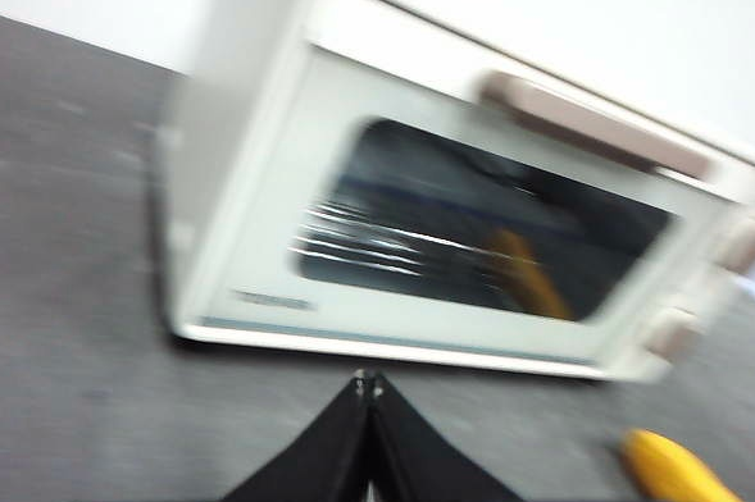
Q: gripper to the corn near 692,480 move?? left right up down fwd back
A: 19.3 cm right, then 16.7 cm down, then 18.0 cm forward.
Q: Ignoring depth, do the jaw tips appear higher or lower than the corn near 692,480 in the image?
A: Higher.
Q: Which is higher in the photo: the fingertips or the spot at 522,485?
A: The fingertips.
